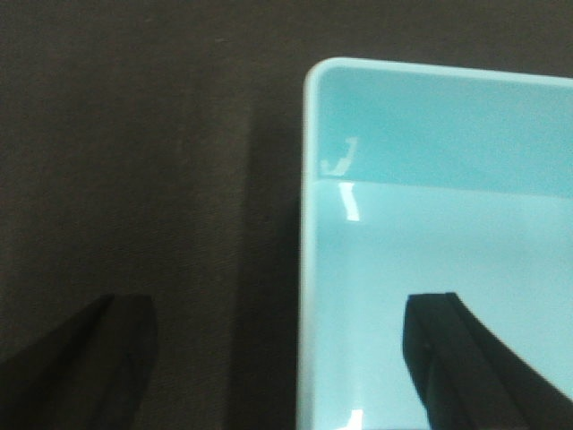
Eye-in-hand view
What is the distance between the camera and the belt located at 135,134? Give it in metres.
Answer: ~0.267m
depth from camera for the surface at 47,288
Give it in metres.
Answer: ~0.236m
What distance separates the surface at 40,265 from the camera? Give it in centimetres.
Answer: ~24.0cm
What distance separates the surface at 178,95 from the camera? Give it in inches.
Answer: ~10.9in
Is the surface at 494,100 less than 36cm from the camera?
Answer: yes
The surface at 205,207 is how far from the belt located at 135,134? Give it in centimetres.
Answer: ~6.4cm
